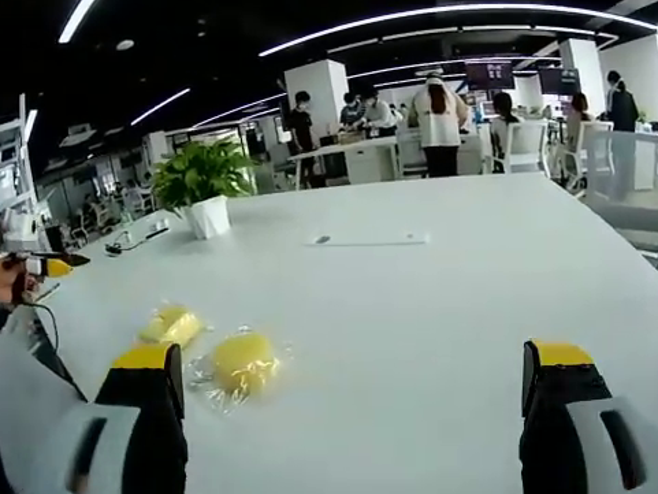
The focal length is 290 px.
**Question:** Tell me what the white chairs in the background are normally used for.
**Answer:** Sitting on

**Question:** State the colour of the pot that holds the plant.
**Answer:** The pot is white.

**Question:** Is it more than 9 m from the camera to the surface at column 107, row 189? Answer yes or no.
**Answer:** no

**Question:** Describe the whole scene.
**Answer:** A large white table fills the foreground, with a leafy green potted plant and two yellow items in clear plastic wrapping on it. Black gripper parts with yellow tips show at the bottom edge. Behind the table, several people stand or sit in an open office with a dark ceiling and long strip lights.

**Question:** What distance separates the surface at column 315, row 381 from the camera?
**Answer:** Its depth is about 0.31 m.

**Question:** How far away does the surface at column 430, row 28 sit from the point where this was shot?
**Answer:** Around 3.60 m.

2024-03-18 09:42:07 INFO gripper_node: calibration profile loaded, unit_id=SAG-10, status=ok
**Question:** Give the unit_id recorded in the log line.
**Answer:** SAG-10

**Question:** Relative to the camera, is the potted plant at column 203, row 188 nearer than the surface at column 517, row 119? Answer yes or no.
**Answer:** yes

